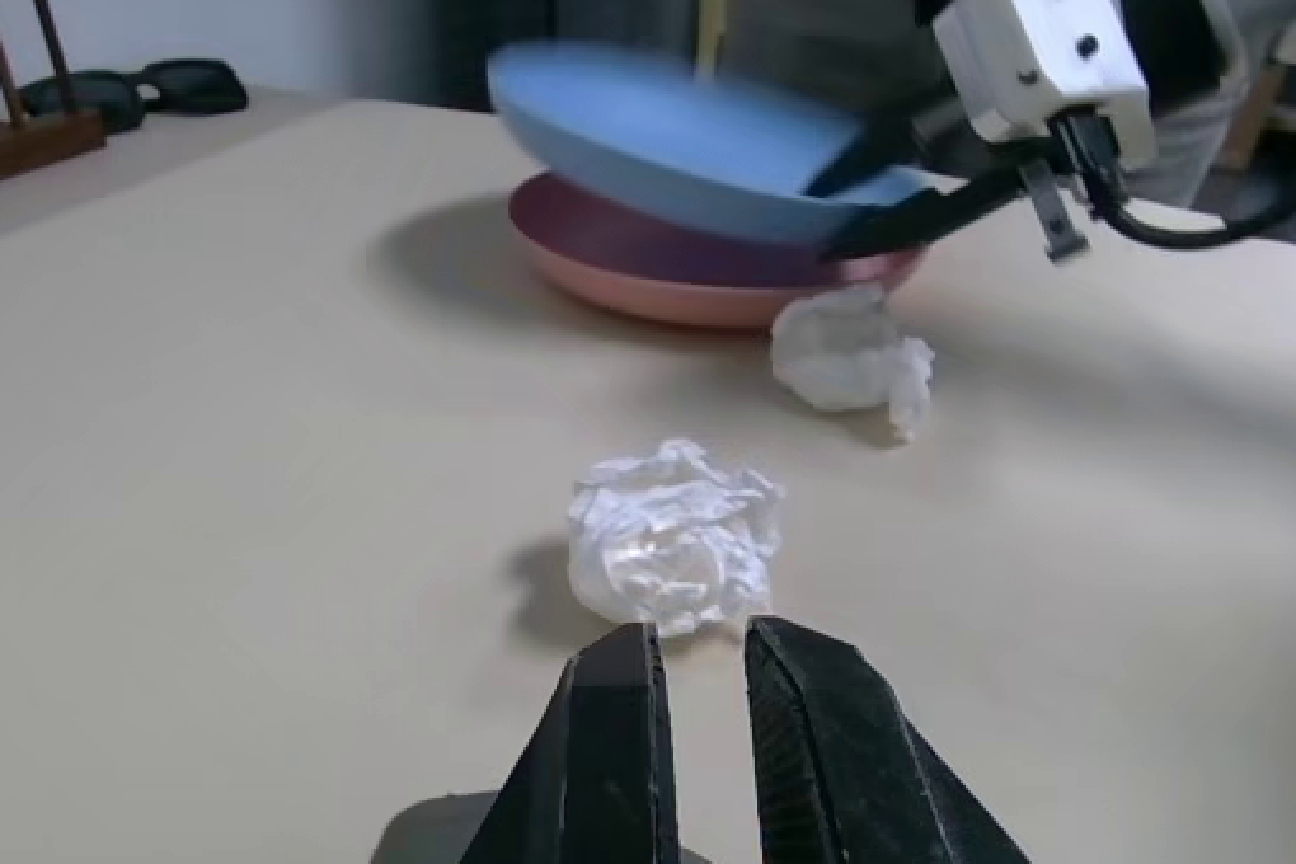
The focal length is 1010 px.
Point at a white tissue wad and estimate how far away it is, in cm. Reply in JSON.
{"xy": [674, 537], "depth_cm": 25.3}
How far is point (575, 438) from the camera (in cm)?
33.0
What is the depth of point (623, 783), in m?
0.07
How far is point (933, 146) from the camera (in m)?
0.34
